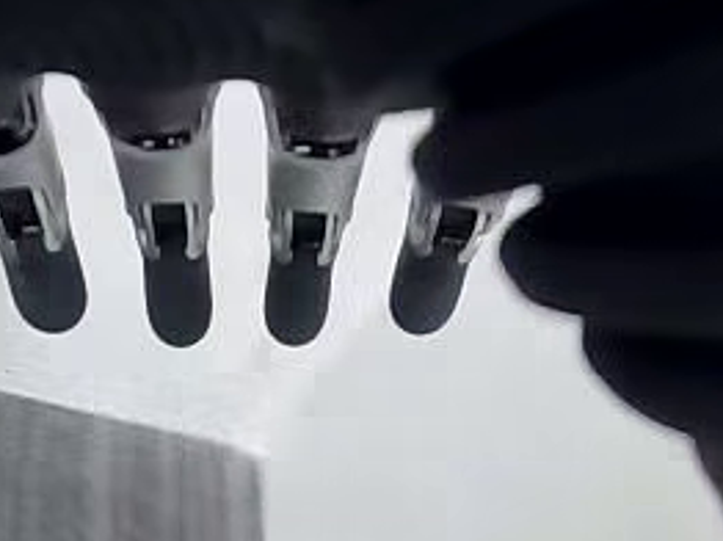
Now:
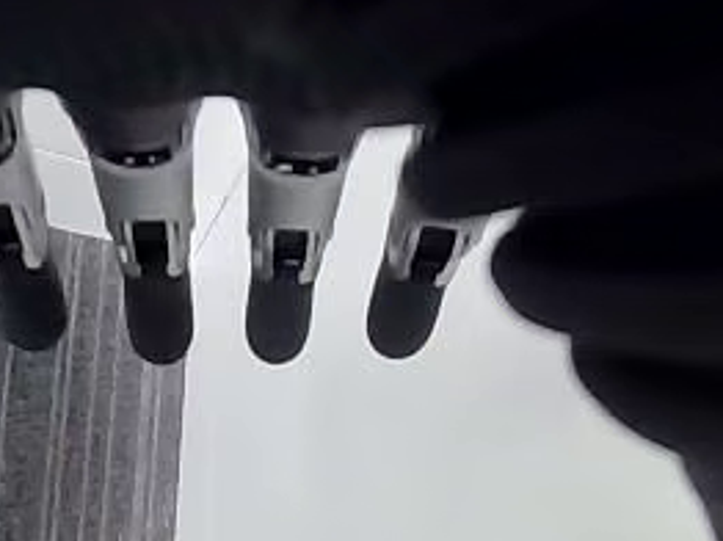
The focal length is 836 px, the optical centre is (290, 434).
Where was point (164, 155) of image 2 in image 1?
on the gripper
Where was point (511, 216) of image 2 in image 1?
on the gripper
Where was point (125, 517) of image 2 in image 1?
out of view
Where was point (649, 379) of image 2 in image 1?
on the gripper
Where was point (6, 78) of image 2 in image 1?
on the gripper
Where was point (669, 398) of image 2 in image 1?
on the gripper
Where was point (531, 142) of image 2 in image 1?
on the gripper
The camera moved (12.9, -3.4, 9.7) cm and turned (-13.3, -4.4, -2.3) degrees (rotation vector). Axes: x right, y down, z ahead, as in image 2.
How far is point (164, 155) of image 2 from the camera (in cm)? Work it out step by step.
Same point in image 1: it moves with the camera, so can't triangulate
Depth by eye ≈ 13.3 cm
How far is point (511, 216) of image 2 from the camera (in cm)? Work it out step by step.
Same point in image 1: it moves with the camera, so can't triangulate
Depth by eye ≈ 7.1 cm
